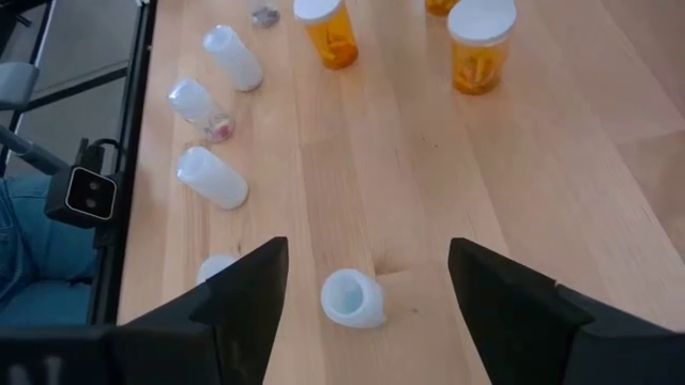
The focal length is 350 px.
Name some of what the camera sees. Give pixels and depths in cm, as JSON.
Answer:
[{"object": "pale vial", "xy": [351, 297], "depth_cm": 20.1}]

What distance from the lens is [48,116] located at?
6.250ft

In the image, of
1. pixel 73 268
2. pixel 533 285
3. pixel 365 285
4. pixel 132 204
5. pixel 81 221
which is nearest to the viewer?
pixel 533 285

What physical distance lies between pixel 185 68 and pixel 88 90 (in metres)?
1.955

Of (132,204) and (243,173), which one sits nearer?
(243,173)

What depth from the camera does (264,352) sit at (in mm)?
82

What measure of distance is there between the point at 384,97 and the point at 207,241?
0.676 ft

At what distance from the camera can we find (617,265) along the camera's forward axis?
0.220 meters

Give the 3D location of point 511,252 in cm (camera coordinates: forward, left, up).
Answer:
(24.0, -11.8, -4.2)

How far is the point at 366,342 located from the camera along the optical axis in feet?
0.796

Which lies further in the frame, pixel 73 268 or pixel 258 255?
pixel 73 268

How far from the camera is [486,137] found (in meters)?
0.276

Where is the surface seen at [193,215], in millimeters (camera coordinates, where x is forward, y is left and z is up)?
(326, 139, -21)

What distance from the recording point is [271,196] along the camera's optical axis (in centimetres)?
31.0

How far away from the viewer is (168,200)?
342 millimetres

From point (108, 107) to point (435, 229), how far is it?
2039mm

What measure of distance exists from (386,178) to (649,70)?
0.214 metres

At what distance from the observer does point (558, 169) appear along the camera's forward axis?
0.827 ft
